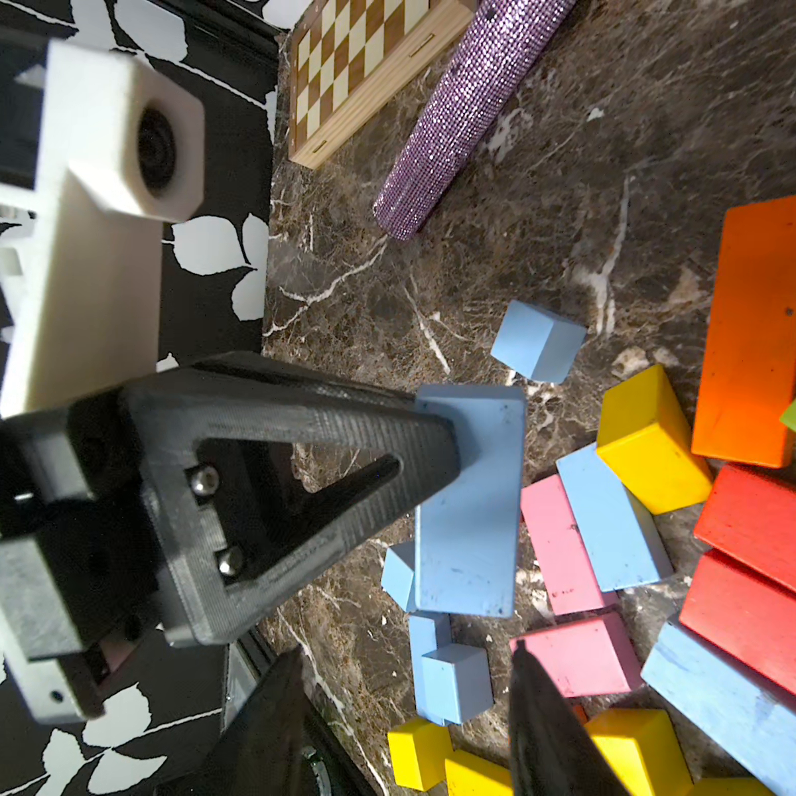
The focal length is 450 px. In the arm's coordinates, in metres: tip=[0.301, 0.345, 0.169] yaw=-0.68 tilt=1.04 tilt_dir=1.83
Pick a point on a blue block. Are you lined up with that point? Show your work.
Blue block: at (467, 521)
Where the gripper would land if lowered straight down: (688, 564)
Offset right in the picture ≈ -0.001 m
Offset up in the picture ≈ 0.026 m
Picture right, in the arm's axes = (cos(yaw), sin(yaw)) = (cos(-0.68), sin(-0.68)) = (0.778, -0.629)
Picture up, in the arm's axes = (-sin(yaw), cos(yaw)) = (0.629, 0.778)
Move = offset right × picture right + offset up × picture up = -0.001 × (0.778, -0.629) + 0.026 × (0.629, 0.778) = (0.016, 0.021) m
New position = tip + move = (0.301, 0.345) + (0.016, 0.021) = (0.317, 0.366) m
Distance to move = √(0.016² + 0.021²) = 0.026 m
Lined up (within 0.02 m)? 0.026 ≥ 0.02, so no
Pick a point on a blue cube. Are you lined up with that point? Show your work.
Blue cube: at (537, 341)
Where the gripper would land if lowered straight down: (688, 564)
Offset right in the picture ≈ -0.058 m
Offset up in the picture ≈ 0.091 m
Picture right, in the arm's axes = (cos(yaw), sin(yaw)) = (cos(-0.68), sin(-0.68)) = (0.778, -0.629)
Picture up, in the arm's axes = (-sin(yaw), cos(yaw)) = (0.629, 0.778)
Move = offset right × picture right + offset up × picture up = -0.058 × (0.778, -0.629) + 0.091 × (0.629, 0.778) = (0.012, 0.107) m
New position = tip + move = (0.301, 0.345) + (0.012, 0.107) = (0.313, 0.452) m
Distance to move = √(0.012² + 0.107²) = 0.108 m
Lined up (within 0.02 m)? 0.108 ≥ 0.02, so no
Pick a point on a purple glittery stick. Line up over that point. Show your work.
Purple glittery stick: at (511, 28)
Where the gripper would land if lowered straight down: (688, 564)
Offset right in the picture ≈ -0.064 m
Offset up in the picture ≈ 0.245 m
Picture right, in the arm's axes = (cos(yaw), sin(yaw)) = (cos(-0.68), sin(-0.68)) = (0.778, -0.629)
Picture up, in the arm's axes = (-sin(yaw), cos(yaw)) = (0.629, 0.778)
Move = offset right × picture right + offset up × picture up = -0.064 × (0.778, -0.629) + 0.245 × (0.629, 0.778) = (0.104, 0.231) m
New position = tip + move = (0.301, 0.345) + (0.104, 0.231) = (0.405, 0.576) m
Distance to move = √(0.104² + 0.231²) = 0.253 m
Lined up before the move (within 0.02 m)? 0.253 ≥ 0.02, so no
